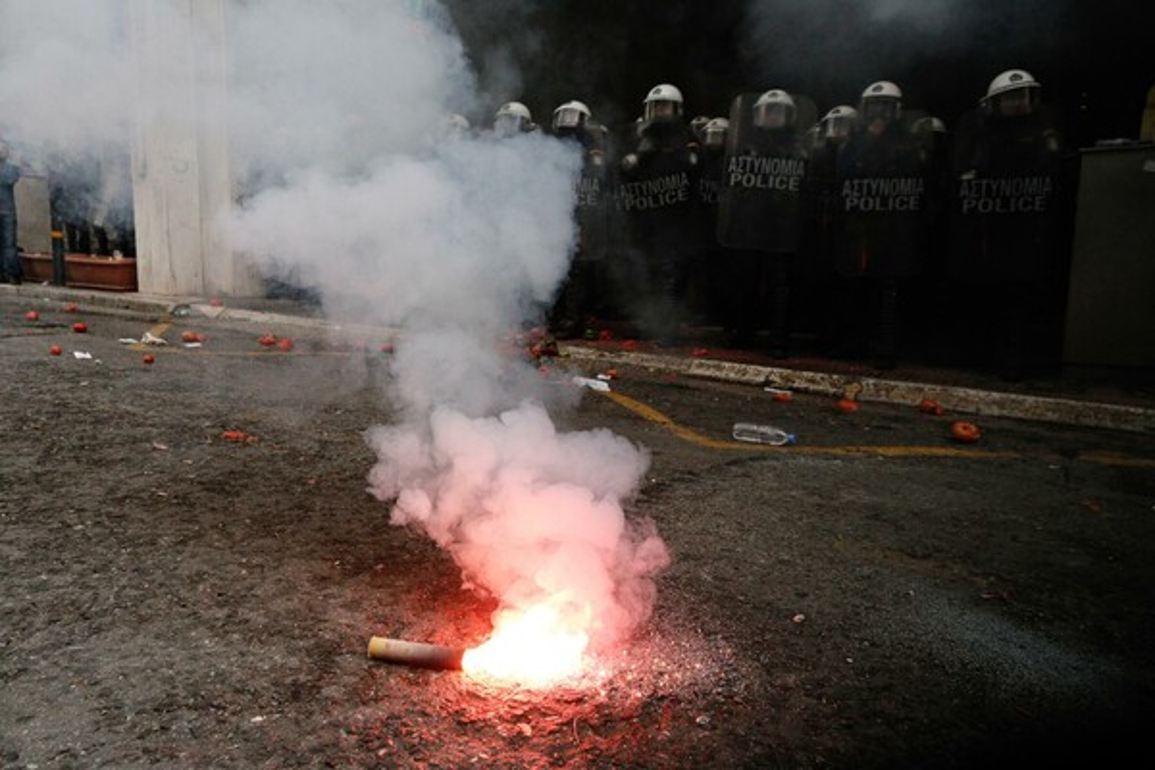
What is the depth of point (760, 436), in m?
4.86
